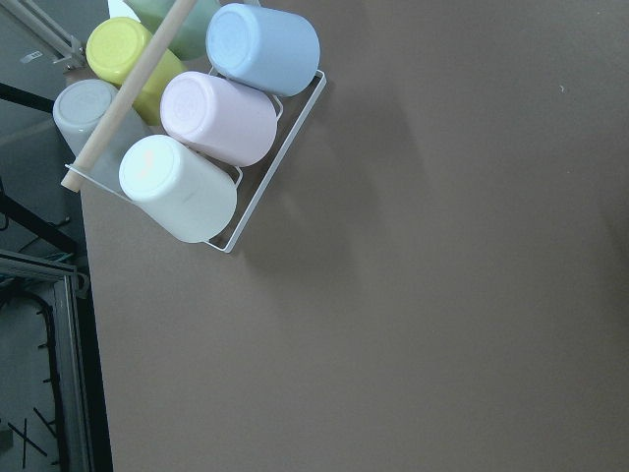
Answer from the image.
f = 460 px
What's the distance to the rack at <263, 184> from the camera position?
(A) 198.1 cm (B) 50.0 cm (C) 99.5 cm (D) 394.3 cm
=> B
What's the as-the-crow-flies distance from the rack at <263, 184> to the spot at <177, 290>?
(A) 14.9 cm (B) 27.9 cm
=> A
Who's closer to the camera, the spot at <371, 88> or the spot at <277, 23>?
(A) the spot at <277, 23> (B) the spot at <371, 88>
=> A
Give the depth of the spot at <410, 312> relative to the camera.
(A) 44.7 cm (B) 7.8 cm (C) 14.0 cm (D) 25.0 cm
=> A
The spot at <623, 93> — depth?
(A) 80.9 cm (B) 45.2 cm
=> B
